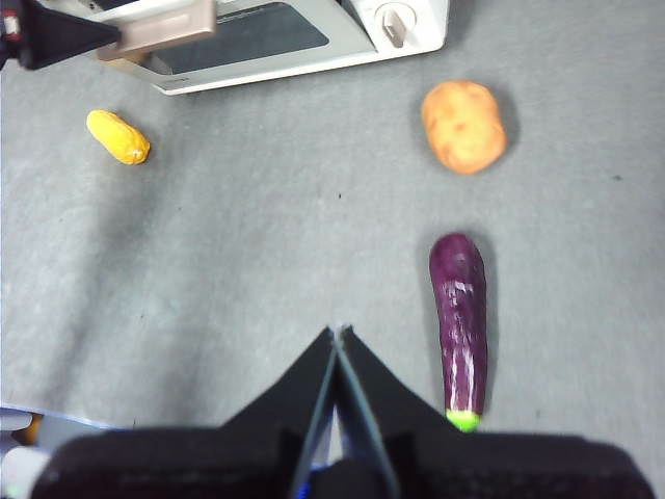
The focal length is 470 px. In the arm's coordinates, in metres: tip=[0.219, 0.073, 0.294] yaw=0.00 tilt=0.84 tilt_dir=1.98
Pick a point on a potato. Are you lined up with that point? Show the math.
Potato: pixel (460, 109)
Where the gripper would land if it went straight down: (473, 401)
Gap right in the image ≈ 0.017 m (measured in the arm's xy plane; from this camera angle, the point appears left of the landing spot)
Gap up in the image ≈ 0.230 m
Image right, in the arm's axes = (cos(yaw), sin(yaw)) = (cos(0.00), sin(0.00)) = (1.000, 0.000)
Image up, in the arm's axes = (-sin(yaw), cos(yaw)) = (0.000, 1.000)
Move = gap right × image right + gap up × image up = 0.017 × (1.000, 0.000) + 0.230 × (0.000, 1.000) = (0.017, 0.230) m
Target = tip + move = (0.219, 0.073) + (0.017, 0.230) = (0.236, 0.303) m
Length of the move = √(0.017² + 0.230²) = 0.231 m
Lined up (within 0.02 m)? 0.231 ≥ 0.02, so no
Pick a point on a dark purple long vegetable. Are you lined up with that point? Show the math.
Dark purple long vegetable: pixel (455, 260)
Where the gripper would land if it went straight down: (473, 401)
Gap right in the image ≈ -0.001 m
Gap up in the image ≈ 0.105 m
Image right, in the arm's axes = (cos(yaw), sin(yaw)) = (cos(0.00), sin(0.00)) = (1.000, 0.000)
Image up, in the arm's axes = (-sin(yaw), cos(yaw)) = (0.000, 1.000)
Move = gap right × image right + gap up × image up = -0.001 × (1.000, 0.000) + 0.105 × (0.000, 1.000) = (-0.001, 0.105) m
Target = tip + move = (0.219, 0.073) + (-0.001, 0.105) = (0.218, 0.178) m
Length of the move = √((-0.001)² + 0.105²) = 0.105 m
Lined up (within 0.02 m)? 0.105 ≥ 0.02, so no
